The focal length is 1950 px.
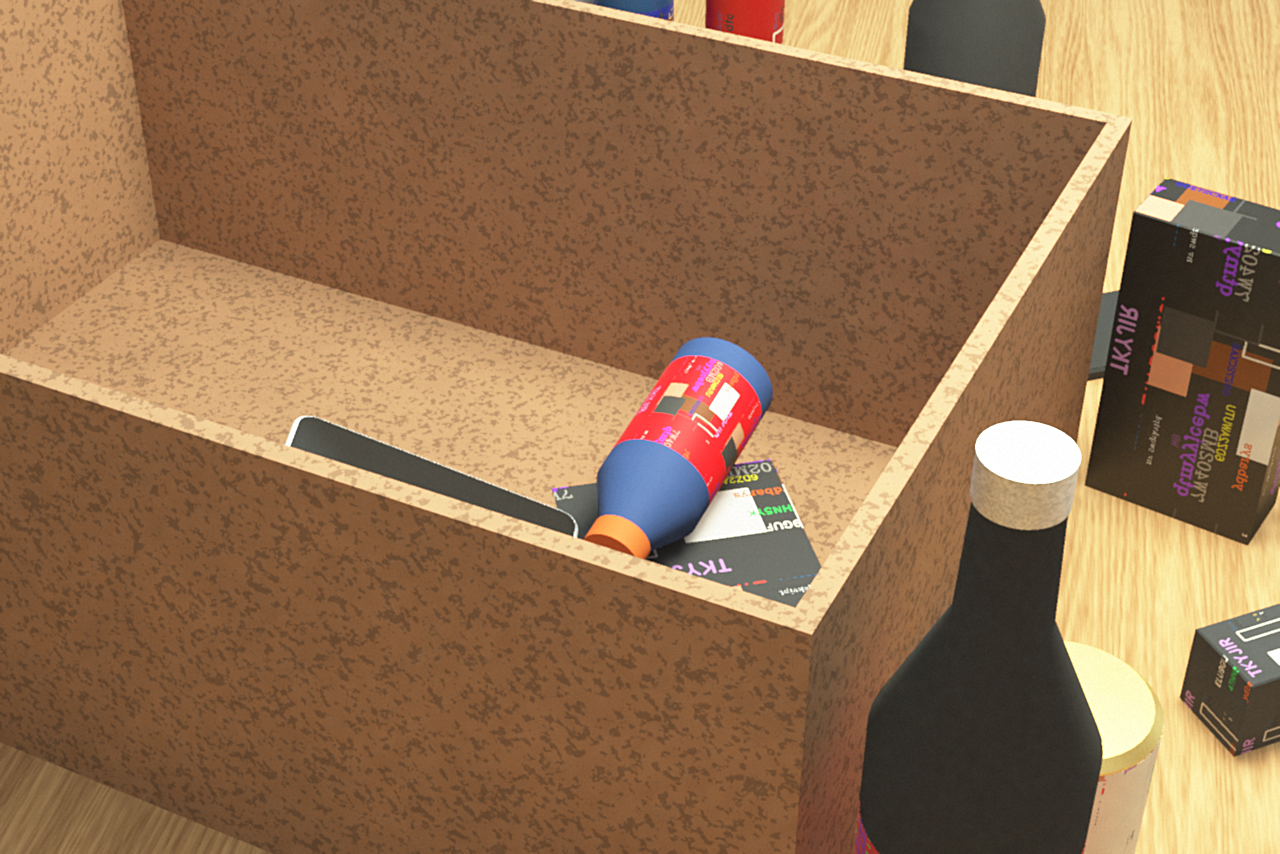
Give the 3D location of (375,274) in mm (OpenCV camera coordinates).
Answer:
(-159, -92, 1174)

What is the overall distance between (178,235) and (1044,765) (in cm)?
78.9

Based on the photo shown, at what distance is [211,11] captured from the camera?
3.674 feet

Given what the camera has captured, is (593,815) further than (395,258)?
No

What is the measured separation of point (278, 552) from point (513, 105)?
0.41 m

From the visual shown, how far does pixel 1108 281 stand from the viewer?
3.981 ft

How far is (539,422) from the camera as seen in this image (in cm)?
108.4

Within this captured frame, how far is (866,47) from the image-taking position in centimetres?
148.4

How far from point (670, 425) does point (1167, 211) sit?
0.26 meters

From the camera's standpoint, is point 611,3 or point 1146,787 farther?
point 611,3

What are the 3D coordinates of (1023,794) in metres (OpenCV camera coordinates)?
(0.118, 0.113, 0.601)

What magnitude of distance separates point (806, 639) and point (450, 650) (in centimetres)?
14.8

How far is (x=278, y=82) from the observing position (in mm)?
1126

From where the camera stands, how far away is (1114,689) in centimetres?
76.1

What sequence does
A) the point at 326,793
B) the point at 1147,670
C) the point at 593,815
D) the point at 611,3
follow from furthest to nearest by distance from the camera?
1. the point at 611,3
2. the point at 1147,670
3. the point at 326,793
4. the point at 593,815

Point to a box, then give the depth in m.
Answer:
[1195,364], 0.968 m

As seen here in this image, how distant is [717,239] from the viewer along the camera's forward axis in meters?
1.05

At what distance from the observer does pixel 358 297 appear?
1187mm
